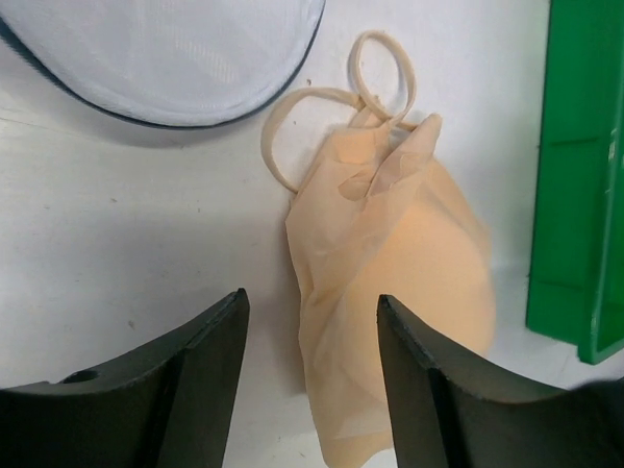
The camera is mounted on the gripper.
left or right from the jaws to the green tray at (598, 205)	Right
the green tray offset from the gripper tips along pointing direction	151 mm
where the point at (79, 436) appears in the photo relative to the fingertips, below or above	Below
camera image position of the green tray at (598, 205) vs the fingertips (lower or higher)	Higher
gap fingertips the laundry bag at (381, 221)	63 mm
